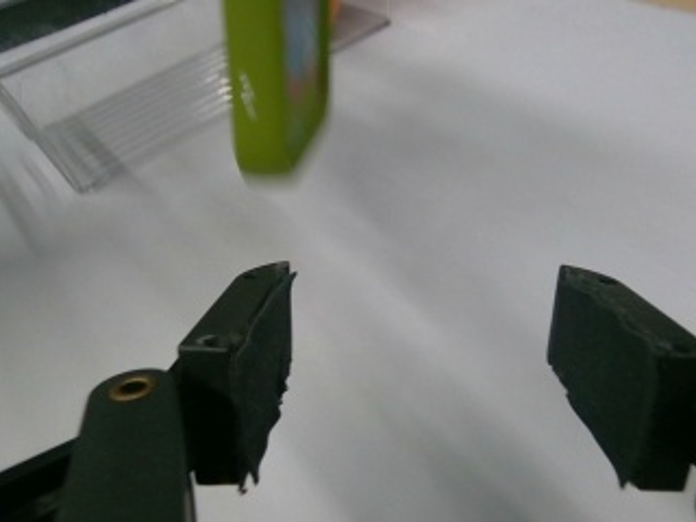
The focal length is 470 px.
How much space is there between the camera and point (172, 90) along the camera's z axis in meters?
0.343

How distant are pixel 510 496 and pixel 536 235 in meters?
0.110

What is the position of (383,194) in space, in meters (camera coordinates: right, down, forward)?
(0.019, -0.033, 0.238)

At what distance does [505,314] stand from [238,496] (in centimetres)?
11.6

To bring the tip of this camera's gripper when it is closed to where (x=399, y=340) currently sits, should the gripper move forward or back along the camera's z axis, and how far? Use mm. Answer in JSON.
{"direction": "forward", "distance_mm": 72}

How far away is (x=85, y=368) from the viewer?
202mm

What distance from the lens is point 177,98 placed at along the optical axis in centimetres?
33.4

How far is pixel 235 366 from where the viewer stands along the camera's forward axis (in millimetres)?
67

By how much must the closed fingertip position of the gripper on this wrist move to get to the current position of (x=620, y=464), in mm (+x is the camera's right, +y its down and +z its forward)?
(28, 26, -39)

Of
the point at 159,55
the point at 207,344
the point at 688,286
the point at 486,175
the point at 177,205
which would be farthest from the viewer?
the point at 159,55

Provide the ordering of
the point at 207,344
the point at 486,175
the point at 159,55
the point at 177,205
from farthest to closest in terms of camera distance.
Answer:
the point at 159,55 → the point at 177,205 → the point at 486,175 → the point at 207,344

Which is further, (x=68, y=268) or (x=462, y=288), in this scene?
(x=68, y=268)

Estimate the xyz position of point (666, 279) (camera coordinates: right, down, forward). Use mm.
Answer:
(127, 7, 180)

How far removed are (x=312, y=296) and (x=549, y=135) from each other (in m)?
0.154

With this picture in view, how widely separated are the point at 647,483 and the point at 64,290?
245mm

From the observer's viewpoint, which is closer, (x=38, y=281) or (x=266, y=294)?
(x=266, y=294)

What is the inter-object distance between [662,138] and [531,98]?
0.073 metres

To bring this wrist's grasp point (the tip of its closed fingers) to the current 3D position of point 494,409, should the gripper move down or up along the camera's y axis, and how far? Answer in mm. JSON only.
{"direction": "down", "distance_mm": 45}

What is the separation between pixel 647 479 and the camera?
6.9cm

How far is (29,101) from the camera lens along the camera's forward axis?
29.1 centimetres

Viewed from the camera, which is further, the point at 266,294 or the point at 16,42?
the point at 16,42

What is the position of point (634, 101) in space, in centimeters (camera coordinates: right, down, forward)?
(16.1, -9.0, 25.5)

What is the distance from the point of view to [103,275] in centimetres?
23.5

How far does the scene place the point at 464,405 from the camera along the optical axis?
0.163 m

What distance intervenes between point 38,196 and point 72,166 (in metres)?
0.027

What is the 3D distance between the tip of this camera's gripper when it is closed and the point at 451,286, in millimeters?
89

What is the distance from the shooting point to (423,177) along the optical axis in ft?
0.793
